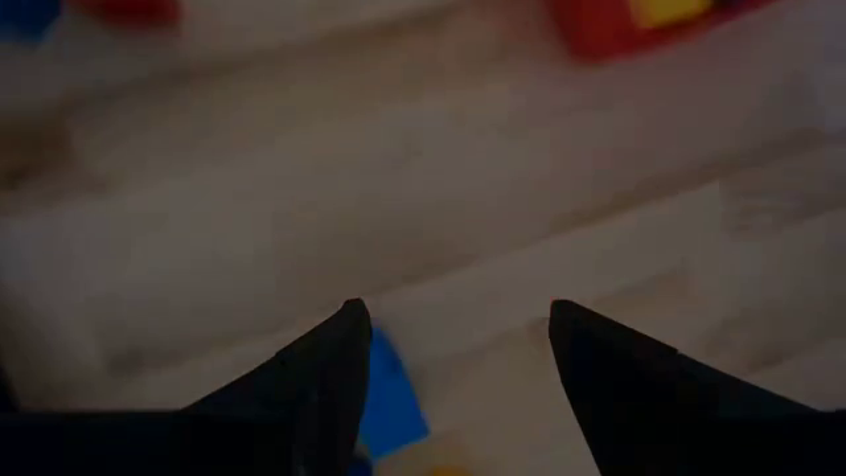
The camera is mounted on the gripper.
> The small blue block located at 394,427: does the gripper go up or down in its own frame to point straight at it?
Down
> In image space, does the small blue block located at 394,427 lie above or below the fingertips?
Below
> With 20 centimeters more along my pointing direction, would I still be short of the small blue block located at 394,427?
Nope
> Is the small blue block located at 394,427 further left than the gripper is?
Yep
